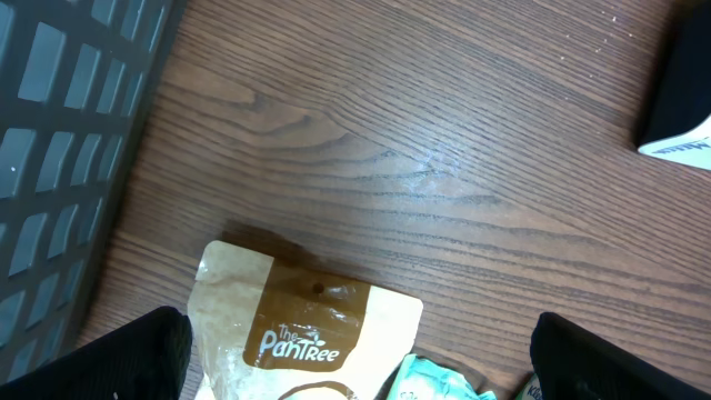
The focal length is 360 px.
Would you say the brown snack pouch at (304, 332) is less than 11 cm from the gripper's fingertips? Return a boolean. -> false
